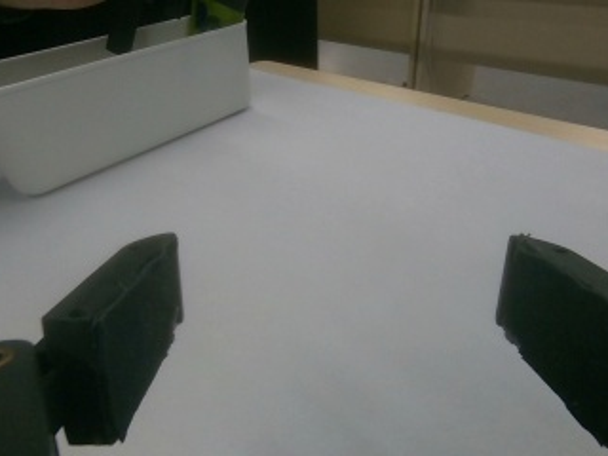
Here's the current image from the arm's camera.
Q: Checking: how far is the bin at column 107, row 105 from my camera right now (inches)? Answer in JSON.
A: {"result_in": 14.4}
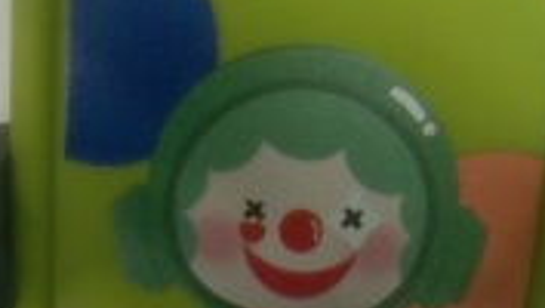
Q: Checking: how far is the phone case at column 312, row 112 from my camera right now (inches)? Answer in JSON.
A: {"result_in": 2.9}
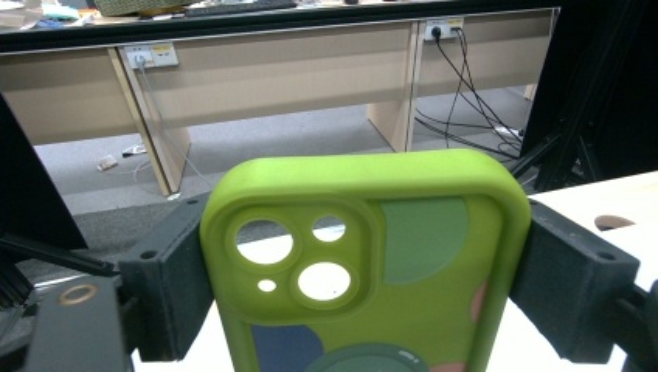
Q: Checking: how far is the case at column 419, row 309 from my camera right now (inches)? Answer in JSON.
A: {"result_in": 3.4}
